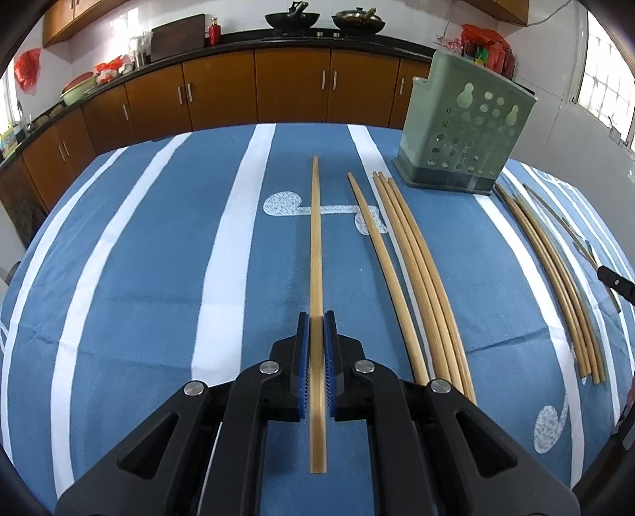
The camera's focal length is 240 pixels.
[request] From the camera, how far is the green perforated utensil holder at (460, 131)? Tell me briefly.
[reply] The z-distance from the camera to the green perforated utensil holder at (460, 131) is 18.1 cm.
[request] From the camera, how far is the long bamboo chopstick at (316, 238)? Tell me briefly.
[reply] The z-distance from the camera to the long bamboo chopstick at (316, 238) is 16.7 cm.
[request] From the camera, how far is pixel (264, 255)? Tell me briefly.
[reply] The z-distance from the camera to pixel (264, 255) is 16.6 cm.
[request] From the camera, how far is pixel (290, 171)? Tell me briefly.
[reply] The z-distance from the camera to pixel (290, 171) is 23.5 cm.
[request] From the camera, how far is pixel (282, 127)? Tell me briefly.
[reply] The z-distance from the camera to pixel (282, 127) is 31.0 cm.
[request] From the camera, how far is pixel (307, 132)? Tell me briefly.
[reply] The z-distance from the camera to pixel (307, 132) is 29.9 cm.
